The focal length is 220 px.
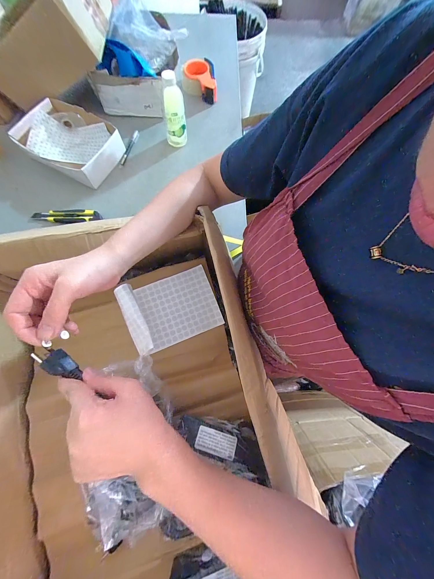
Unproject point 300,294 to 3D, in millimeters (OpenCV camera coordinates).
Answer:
(85, 5, 220)

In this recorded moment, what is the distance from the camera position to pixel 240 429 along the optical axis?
1.132 feet

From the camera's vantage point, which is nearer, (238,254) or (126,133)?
(238,254)

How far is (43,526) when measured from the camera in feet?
1.065

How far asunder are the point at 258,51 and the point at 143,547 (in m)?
1.636

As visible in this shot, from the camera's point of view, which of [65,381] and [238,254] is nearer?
[65,381]

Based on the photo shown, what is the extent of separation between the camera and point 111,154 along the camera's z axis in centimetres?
59.1

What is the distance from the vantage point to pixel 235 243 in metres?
0.552

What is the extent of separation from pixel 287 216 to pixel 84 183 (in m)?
0.616

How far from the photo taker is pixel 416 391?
16.4 cm

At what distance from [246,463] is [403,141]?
1.321 ft

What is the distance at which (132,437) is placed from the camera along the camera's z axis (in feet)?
0.695

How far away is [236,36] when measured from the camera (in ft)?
2.986

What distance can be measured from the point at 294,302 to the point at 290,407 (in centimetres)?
57.3

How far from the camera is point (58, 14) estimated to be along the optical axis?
0.495 m

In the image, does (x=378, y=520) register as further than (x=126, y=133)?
No

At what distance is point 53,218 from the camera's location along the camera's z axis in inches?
22.61

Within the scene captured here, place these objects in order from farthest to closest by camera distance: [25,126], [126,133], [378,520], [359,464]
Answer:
1. [126,133]
2. [25,126]
3. [359,464]
4. [378,520]

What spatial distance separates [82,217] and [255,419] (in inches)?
24.28

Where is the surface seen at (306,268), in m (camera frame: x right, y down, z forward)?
(0.087, -0.020, 0.210)

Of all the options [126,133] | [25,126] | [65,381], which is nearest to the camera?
[65,381]

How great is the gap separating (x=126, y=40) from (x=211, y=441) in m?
1.019

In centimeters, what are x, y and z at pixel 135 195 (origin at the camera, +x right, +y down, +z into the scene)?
(-24.0, -27.4, 64.0)
